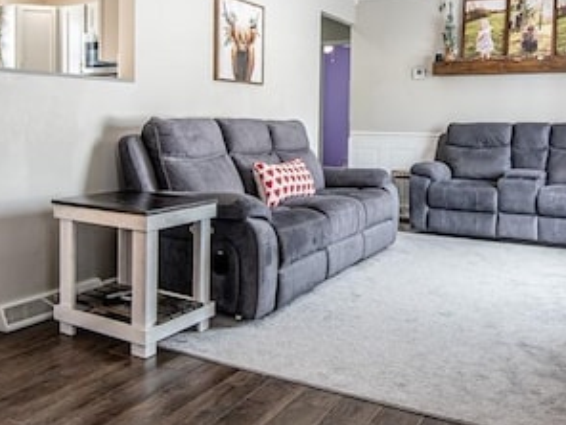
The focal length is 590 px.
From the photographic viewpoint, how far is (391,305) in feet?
11.1

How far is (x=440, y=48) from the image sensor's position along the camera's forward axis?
6.24 m

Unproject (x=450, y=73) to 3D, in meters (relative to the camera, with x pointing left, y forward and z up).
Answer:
(-1.78, 6.15, 1.48)

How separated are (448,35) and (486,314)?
12.4 ft

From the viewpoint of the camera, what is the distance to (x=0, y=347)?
2.81 meters

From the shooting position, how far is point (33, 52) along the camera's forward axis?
605 centimetres

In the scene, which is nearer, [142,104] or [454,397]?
[454,397]

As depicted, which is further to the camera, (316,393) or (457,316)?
(457,316)

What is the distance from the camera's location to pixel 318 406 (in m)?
2.26

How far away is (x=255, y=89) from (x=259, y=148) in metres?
0.84

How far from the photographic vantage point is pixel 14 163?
10.0 ft

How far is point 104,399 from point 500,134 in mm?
4726

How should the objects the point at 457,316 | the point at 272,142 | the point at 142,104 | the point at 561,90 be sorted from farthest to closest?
the point at 561,90 → the point at 272,142 → the point at 142,104 → the point at 457,316

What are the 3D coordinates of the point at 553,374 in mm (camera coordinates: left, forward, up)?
(-1107, 2511, -647)

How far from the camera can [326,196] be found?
14.1 feet

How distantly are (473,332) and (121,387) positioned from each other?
5.46 feet

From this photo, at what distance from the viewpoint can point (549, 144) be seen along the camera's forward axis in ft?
18.3

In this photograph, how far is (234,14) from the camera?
4.55 metres

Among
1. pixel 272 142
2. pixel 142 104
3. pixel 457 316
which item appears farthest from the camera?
pixel 272 142

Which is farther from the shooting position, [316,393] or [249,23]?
[249,23]

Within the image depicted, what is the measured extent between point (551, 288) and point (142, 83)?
291 cm

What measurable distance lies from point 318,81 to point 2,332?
3.96 m

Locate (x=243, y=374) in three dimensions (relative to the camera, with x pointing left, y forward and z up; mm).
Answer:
(158, 2526, -644)
